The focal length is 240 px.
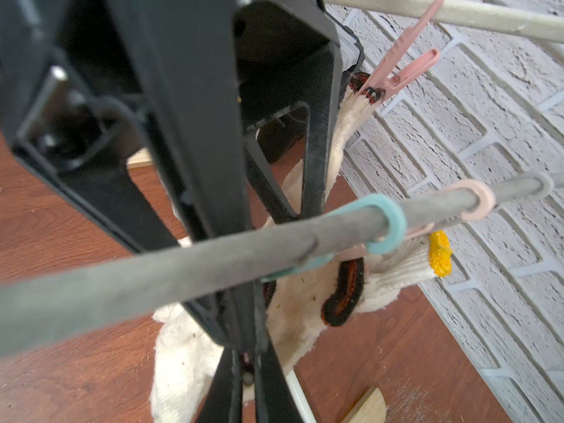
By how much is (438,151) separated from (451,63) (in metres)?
0.118

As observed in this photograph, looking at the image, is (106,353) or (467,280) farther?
(467,280)

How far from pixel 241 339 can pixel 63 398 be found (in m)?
0.262

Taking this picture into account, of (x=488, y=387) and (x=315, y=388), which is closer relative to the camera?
(x=315, y=388)

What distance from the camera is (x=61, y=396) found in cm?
19.7

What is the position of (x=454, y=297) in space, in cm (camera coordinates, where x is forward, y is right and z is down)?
(46.8, 30.0, 14.1)

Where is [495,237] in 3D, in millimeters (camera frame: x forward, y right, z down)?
(400, 312, 35)

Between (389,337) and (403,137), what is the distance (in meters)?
0.310

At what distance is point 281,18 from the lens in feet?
0.223

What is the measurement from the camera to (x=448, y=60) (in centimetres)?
38.0

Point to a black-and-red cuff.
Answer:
(344,289)

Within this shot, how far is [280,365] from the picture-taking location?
3.03 inches

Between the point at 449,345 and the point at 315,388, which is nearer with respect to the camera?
the point at 315,388

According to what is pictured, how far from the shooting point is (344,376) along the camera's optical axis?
332mm

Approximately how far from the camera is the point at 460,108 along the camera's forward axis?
1.267 feet

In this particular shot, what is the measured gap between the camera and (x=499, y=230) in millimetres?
394

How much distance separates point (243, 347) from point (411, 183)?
1.510 ft

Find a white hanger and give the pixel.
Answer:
(473, 16)

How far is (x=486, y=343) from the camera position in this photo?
458 mm
